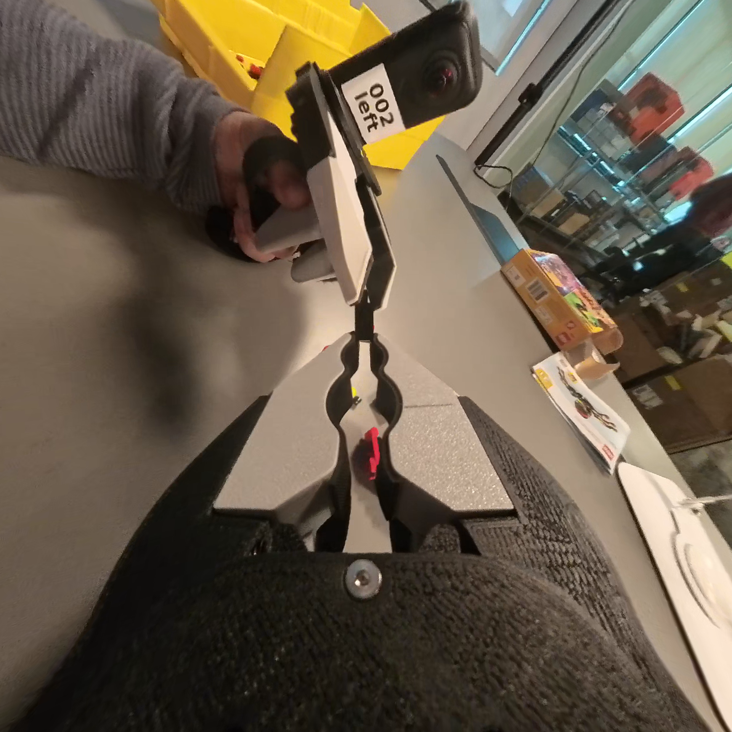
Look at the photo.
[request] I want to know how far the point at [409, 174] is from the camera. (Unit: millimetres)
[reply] 493 mm
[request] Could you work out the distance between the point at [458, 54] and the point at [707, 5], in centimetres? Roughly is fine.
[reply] 489 cm
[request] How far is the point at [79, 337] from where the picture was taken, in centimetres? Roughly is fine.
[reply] 15 cm
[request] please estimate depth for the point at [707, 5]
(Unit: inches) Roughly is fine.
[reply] 106 in
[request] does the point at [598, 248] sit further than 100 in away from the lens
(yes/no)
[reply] yes
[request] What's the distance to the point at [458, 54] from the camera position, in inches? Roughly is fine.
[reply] 7 in
